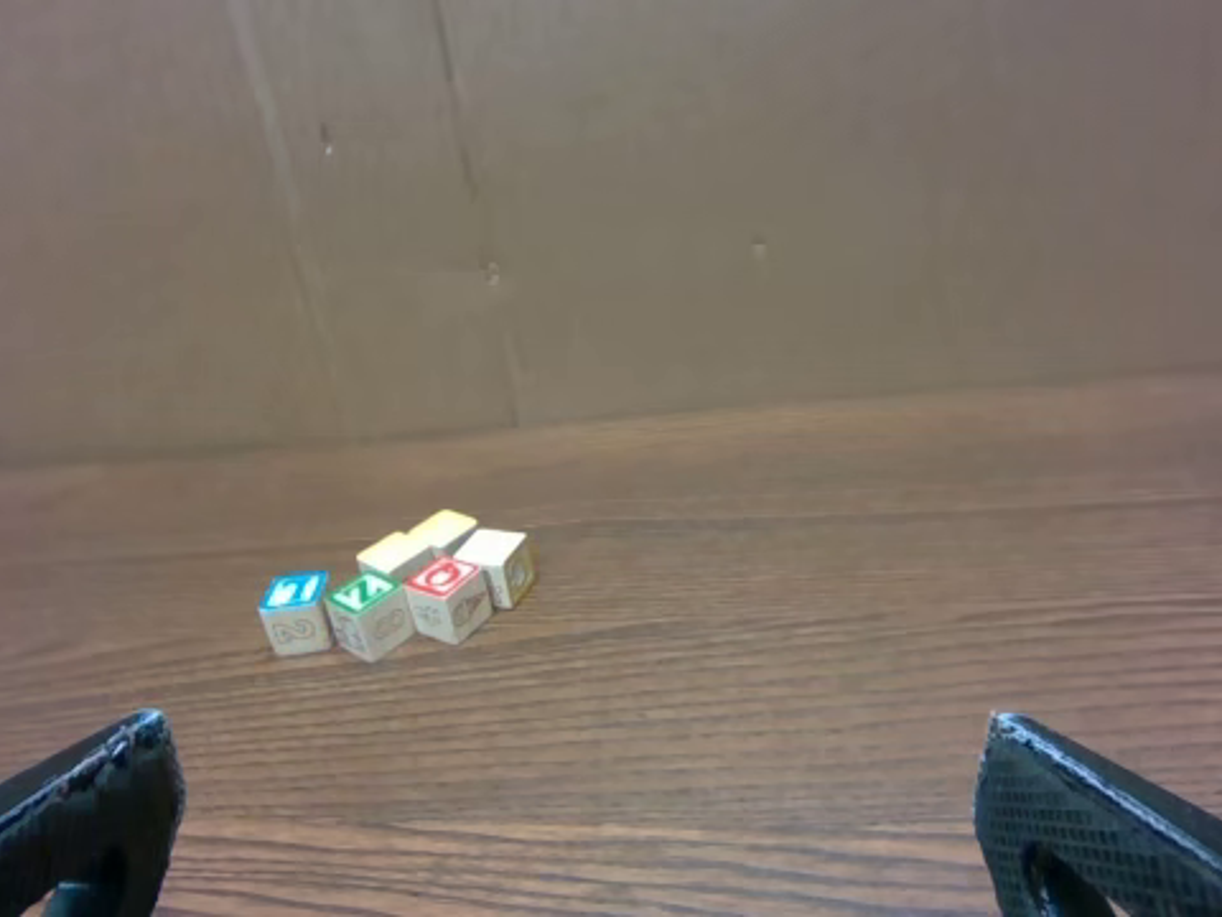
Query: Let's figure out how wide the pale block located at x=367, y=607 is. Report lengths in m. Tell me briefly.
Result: Around 0.041 m, I'd say.
